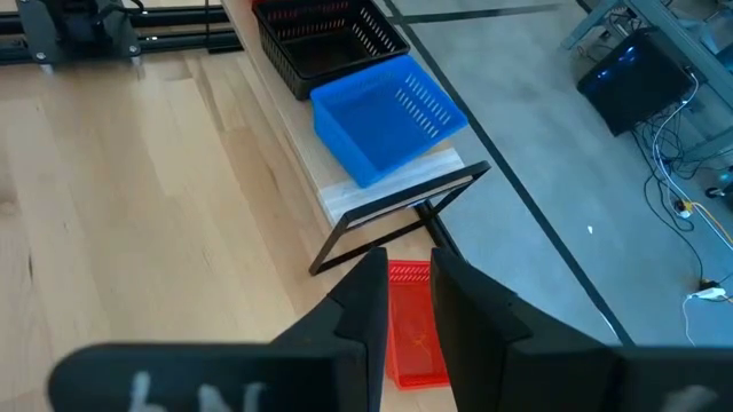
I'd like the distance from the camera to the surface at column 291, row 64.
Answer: About 413 millimeters from the camera.
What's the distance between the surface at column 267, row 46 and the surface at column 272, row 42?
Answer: About 15 millimeters.
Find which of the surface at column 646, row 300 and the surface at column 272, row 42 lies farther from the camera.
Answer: The surface at column 646, row 300.
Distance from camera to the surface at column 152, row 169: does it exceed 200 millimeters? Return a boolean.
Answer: True
